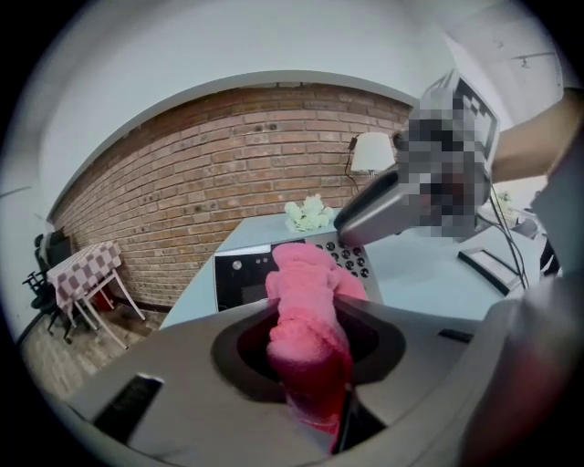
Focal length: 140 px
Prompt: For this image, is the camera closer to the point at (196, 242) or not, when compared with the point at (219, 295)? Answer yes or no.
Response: no

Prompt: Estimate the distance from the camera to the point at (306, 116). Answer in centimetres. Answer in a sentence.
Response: The distance from the camera to the point at (306, 116) is 55.6 centimetres.

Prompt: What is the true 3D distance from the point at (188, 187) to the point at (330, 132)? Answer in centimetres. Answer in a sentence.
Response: The real-world distance between the point at (188, 187) and the point at (330, 132) is approximately 78.6 centimetres.

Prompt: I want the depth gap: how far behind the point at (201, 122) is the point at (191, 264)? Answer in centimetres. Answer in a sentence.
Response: The offset in depth of the point at (191, 264) relative to the point at (201, 122) is 24.0 centimetres.

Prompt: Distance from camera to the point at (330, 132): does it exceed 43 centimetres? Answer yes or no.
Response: yes

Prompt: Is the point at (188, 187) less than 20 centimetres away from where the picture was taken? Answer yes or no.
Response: no

